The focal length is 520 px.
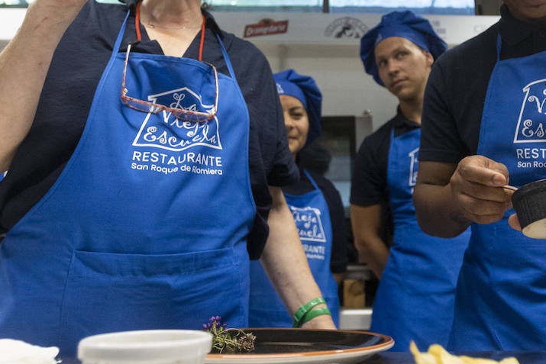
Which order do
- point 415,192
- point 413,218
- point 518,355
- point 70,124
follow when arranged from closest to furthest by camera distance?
1. point 518,355
2. point 70,124
3. point 415,192
4. point 413,218

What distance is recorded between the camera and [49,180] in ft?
3.59

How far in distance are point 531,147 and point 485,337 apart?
42 centimetres

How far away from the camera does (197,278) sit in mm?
1076

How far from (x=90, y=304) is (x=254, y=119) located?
0.54 meters

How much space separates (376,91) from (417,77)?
1.78 m

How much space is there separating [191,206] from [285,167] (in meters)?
0.36

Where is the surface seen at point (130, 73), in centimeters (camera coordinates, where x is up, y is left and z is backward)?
(24, 31, -119)

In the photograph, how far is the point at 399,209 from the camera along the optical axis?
262 centimetres

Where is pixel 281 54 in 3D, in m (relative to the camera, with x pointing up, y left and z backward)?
(1.12, -0.08, -4.52)

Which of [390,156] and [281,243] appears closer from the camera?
[281,243]

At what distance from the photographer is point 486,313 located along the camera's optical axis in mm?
1113

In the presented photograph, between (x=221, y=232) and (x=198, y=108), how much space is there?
0.91 ft

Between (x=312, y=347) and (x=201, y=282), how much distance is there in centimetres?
28

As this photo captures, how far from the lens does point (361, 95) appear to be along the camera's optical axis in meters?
4.46

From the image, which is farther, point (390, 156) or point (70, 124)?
point (390, 156)

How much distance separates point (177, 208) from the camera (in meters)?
1.08

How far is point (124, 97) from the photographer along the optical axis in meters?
1.15

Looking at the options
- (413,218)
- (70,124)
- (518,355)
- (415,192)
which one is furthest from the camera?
(413,218)

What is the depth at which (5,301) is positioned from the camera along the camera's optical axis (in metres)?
1.06

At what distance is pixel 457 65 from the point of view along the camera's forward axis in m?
1.31

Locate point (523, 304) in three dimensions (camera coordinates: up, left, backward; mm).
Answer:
(-253, -519, -1050)
